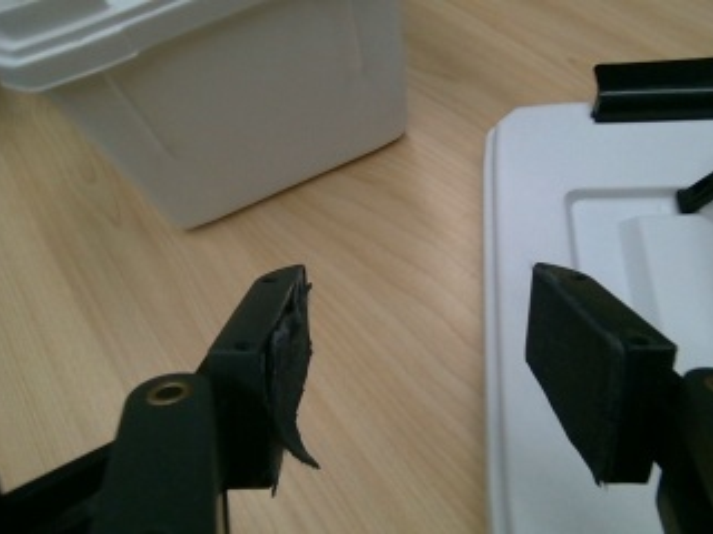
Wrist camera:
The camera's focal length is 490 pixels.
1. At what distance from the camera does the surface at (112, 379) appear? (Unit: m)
0.256
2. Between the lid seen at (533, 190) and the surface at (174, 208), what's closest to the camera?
lid seen at (533, 190)
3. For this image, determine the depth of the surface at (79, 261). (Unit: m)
0.301
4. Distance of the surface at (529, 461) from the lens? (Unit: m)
0.181
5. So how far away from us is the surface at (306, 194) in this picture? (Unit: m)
0.294
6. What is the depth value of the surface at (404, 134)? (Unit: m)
0.304
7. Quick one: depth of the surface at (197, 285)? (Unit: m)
0.275
